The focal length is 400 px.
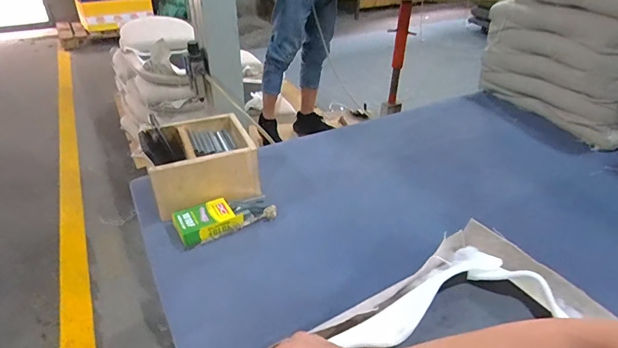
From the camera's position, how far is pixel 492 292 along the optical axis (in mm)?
621

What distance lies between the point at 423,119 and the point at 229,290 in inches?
31.29

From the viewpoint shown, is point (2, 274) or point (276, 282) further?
point (2, 274)

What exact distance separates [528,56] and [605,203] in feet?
1.684

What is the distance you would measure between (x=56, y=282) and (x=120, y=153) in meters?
0.943

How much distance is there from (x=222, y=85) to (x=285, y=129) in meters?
0.644

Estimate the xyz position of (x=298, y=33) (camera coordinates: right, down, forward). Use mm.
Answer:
(-49, -632, 1795)

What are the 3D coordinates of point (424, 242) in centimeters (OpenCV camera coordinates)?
(23.5, 13.9, 81.3)

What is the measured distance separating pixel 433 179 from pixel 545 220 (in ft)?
0.824

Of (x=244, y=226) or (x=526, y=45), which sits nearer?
(x=244, y=226)

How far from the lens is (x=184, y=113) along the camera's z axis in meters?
2.179

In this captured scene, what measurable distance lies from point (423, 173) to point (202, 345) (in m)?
0.623

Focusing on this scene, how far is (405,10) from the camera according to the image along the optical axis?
181.7 cm

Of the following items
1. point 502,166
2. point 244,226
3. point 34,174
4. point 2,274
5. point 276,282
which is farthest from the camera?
point 34,174

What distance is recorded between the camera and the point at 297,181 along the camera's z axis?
94.6cm

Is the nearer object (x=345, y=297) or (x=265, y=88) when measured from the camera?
(x=345, y=297)

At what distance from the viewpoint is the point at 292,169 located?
0.986 metres

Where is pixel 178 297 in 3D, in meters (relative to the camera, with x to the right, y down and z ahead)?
(-0.217, 0.207, 0.665)

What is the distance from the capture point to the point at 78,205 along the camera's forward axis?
6.570ft

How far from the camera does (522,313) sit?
0.600m

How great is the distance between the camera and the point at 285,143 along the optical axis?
111.4cm

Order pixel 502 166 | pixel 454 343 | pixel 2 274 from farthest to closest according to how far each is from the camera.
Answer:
pixel 2 274
pixel 502 166
pixel 454 343

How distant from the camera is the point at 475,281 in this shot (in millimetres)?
628
